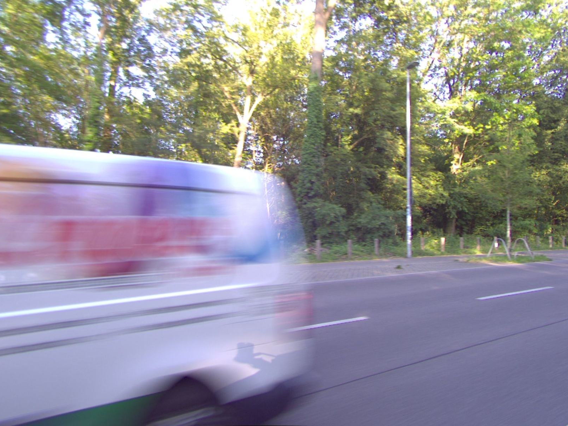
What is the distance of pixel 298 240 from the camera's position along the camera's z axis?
223 cm

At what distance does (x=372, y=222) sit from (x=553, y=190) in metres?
35.4

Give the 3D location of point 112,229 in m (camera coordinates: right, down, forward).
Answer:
(-0.84, 0.08, 1.68)

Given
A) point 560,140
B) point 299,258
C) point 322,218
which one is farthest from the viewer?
point 560,140

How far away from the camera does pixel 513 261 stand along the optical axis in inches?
558

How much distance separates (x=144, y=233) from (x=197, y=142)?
13.5 meters

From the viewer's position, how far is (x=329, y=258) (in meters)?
2.35

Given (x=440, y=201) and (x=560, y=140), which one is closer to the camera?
(x=440, y=201)

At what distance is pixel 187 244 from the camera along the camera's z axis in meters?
1.83

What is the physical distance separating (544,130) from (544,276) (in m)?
24.8

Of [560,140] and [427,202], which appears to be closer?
[427,202]

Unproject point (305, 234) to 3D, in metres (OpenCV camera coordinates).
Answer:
(0.14, 0.13, 2.27)

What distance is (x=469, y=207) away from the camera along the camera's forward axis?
28287 mm

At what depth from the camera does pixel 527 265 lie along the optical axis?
42.4 ft

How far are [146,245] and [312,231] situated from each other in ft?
3.49

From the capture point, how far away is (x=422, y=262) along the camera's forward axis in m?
13.5

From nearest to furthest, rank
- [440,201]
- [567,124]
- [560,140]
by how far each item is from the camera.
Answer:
[440,201] → [567,124] → [560,140]

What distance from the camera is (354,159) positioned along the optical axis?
2463cm

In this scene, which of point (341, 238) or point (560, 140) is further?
point (560, 140)

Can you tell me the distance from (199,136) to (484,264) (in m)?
12.0

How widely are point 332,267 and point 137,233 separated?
125 cm

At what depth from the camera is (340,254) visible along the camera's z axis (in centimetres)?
240

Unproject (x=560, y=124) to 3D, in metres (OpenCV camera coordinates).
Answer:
(19.45, -6.01, 25.60)
